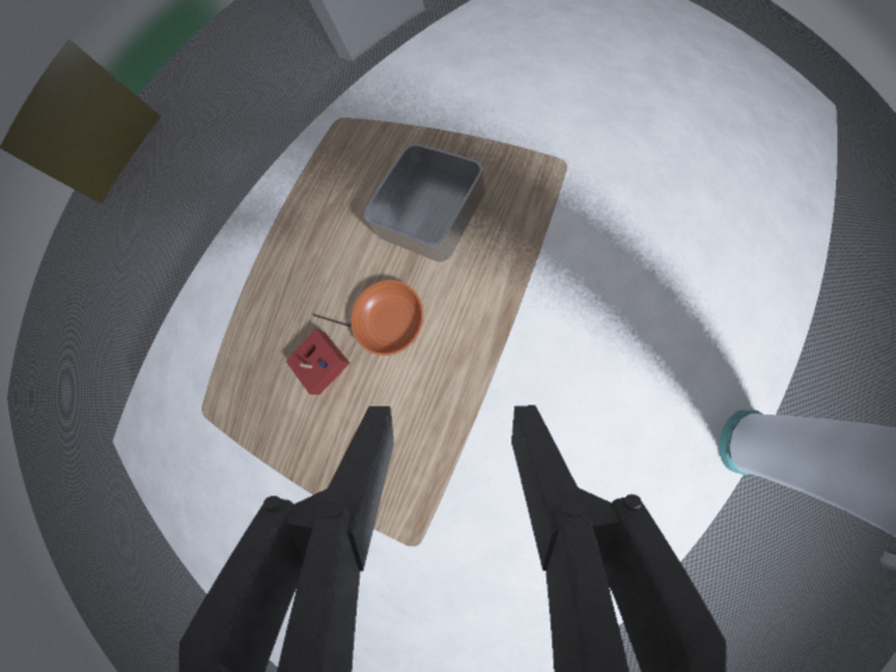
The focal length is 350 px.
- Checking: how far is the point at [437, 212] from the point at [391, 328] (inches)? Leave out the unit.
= 6.9
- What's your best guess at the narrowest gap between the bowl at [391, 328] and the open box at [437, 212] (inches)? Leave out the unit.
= 1.9
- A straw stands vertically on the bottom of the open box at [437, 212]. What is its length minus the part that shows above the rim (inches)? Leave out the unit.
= 2.0
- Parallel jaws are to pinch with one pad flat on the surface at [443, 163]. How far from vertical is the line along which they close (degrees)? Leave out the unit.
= 90
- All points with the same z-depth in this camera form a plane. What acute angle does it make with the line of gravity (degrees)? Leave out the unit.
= 77
